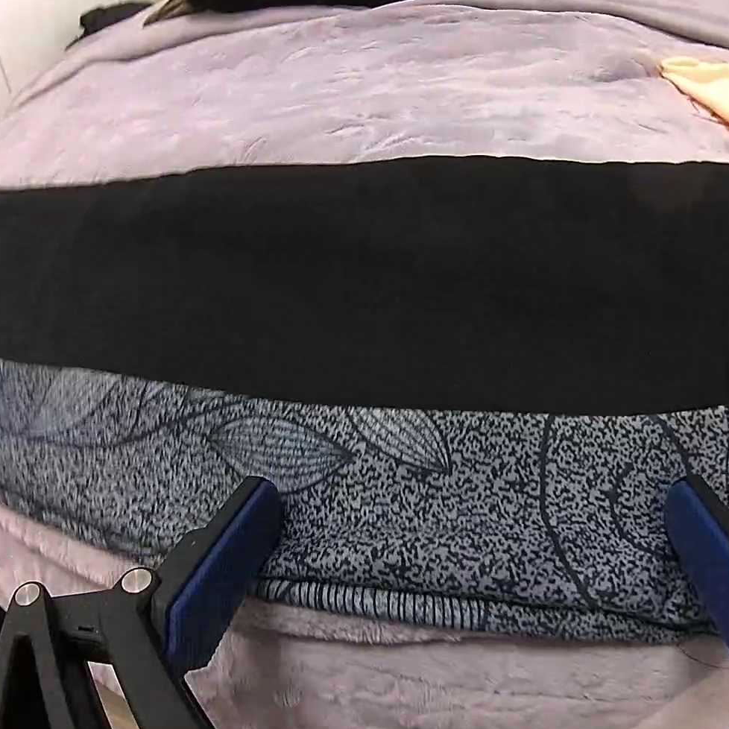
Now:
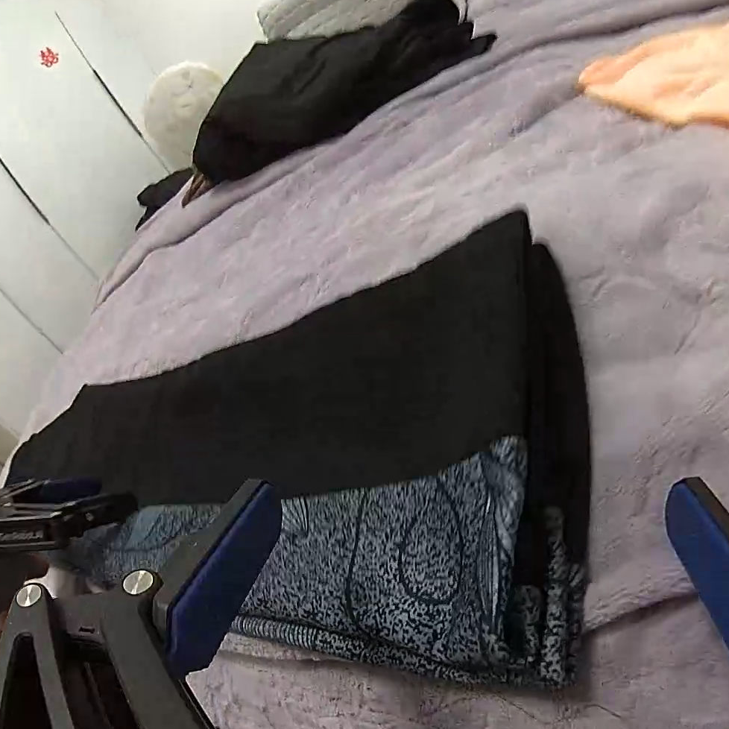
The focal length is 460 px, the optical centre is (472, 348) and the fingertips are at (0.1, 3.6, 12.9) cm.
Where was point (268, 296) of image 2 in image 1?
[287, 128]
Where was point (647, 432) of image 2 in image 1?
out of view
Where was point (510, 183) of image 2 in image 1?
[613, 124]
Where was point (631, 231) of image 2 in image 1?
out of view
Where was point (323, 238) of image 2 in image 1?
[354, 93]
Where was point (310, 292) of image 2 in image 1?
[363, 139]
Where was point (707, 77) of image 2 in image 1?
out of view
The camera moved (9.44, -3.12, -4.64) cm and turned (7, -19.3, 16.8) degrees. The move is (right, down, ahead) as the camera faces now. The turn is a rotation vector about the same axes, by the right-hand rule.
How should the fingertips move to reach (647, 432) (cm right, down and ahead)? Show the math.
In image 1: out of view, so can't triangulate
Depth by eye ≈ 12.5 cm
Right of the camera ≈ 5.1 cm
Down from the camera ≈ 2.4 cm
From the fingertips = (right, down, depth) - fingertips = (5.1, 2.4, 12.5) - (0.1, 3.6, 12.9) = (5.0, -1.2, -0.4) cm
Would closing now pinch that exact spot? maybe
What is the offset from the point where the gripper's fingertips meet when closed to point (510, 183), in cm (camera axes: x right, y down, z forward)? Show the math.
In image 1: (613, 124)
Lens distortion: noticeable, but triangulation still works here
Without the rotation = (613, 124) rotated by (-7, 19.3, -16.8) degrees = (717, 106)
Shift in x = 717 - 510 = 207 px
Pixels from centre = 717 - 472 = 245 px
Depth = (focal length · move right - pixels from centre · move ahead) / shift = (460 · 9.44 - 245 · (-4.64)) / 207 = (4342.4 - (-1136.8)) / 207 = 5479.2 / 207 = 26.5 cm
Right of the camera ≈ 2.3 cm
Down from the camera ≈ -10.0 cm
From the fingertips = (right, down, depth) - fingertips = (2.3, -10.0, 26.5) - (0.1, 3.6, 12.9) = (2.2, -13.6, 13.6) cm
Would closing now pinch that exact spot? no
